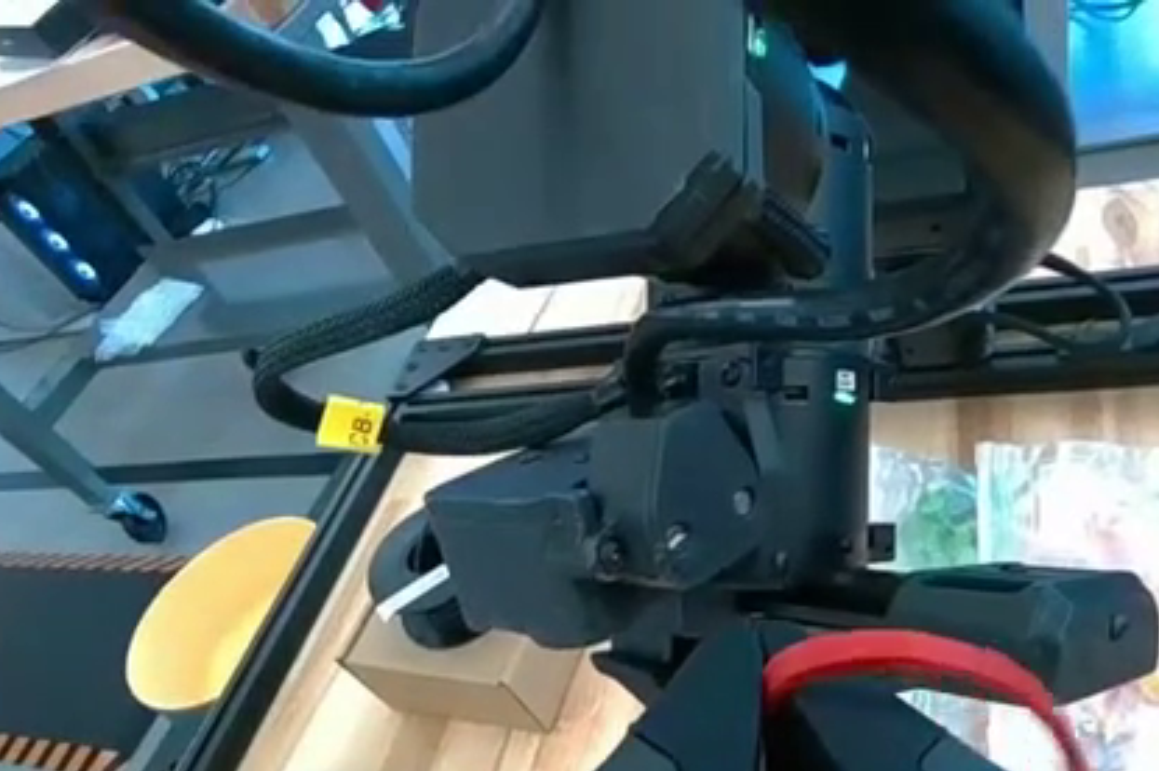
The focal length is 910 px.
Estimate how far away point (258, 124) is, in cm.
189.0
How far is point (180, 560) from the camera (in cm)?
206.0
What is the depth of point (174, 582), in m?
0.704
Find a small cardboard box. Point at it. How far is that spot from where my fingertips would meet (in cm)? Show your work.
Where the fingertips would meet: pixel (763, 668), depth ≈ 11.0 cm
Small cardboard box: pixel (495, 683), depth ≈ 42.1 cm
Forward = object depth − fingertip depth = 42.1 − 11.0 = 31.1 cm
Right of the fingertips ≈ -9.5 cm
Down from the fingertips ≈ 6.1 cm
Straight-line distance = √(forward² + right² + down²) = √(31.1² + (-9.5)² + 6.1²) = 33.1 cm
